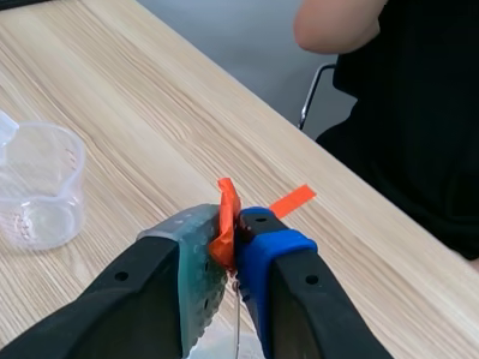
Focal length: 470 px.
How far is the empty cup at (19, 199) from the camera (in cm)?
41.6
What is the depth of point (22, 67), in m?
0.587
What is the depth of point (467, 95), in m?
0.612
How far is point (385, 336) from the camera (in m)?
0.435
